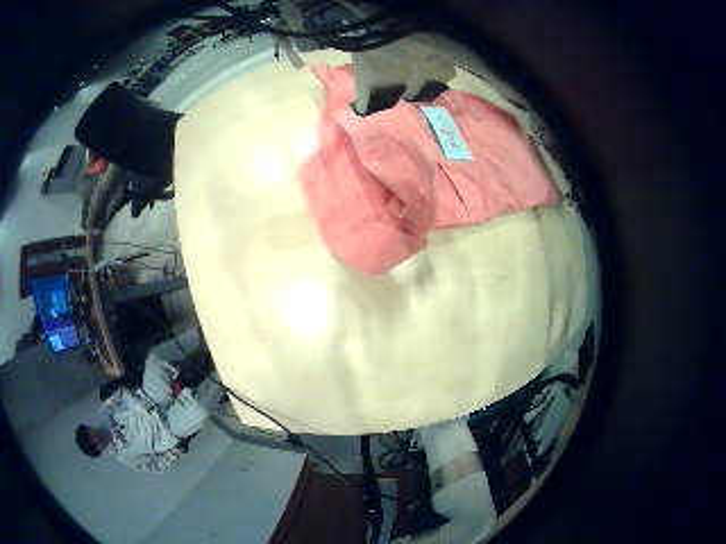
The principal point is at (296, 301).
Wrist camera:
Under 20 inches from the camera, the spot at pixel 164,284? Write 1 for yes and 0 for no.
0
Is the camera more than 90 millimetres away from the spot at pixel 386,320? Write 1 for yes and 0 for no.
1
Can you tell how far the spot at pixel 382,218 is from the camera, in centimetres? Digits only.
10
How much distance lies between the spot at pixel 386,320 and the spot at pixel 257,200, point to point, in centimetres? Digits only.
24
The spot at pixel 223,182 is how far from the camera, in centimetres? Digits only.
22
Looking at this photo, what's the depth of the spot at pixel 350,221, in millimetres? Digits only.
121
